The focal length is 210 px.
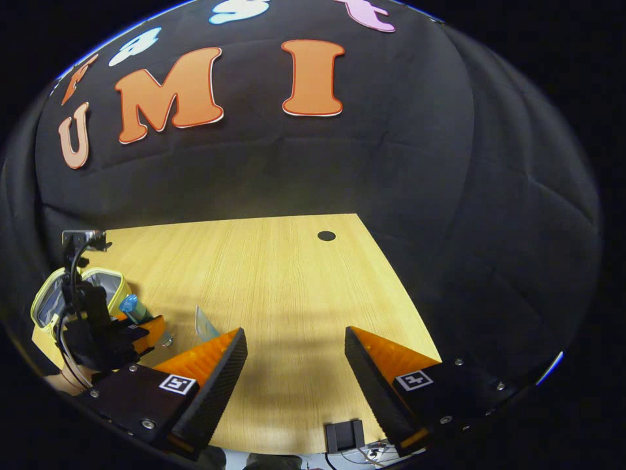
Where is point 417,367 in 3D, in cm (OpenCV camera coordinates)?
(6.0, 8.0, 8.1)

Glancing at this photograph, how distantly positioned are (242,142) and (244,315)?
1.617 ft

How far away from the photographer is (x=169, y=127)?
409mm

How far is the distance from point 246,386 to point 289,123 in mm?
664

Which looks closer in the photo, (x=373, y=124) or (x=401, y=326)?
(x=401, y=326)

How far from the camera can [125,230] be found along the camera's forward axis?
617 mm

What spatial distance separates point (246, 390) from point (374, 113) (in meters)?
0.77

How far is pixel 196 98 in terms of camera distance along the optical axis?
0.37m

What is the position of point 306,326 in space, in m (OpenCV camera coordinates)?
(-0.008, 0.190, 0.354)

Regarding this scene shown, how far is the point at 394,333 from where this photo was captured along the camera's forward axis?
333mm

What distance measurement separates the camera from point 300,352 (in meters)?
0.30

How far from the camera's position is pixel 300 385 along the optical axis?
0.25 metres

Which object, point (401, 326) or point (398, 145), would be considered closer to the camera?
point (401, 326)

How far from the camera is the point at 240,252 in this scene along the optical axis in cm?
53.5

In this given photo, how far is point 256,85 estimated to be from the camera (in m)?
0.39

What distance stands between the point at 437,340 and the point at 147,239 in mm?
1296

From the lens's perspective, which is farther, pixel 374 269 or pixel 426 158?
pixel 426 158

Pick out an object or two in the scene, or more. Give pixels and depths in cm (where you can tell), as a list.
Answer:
- suitcase [42,301]
- small black block [345,435]
- tube [205,322]: 25.9 cm
- blue bottle [133,306]
- wooden table [275,287]: 43.5 cm
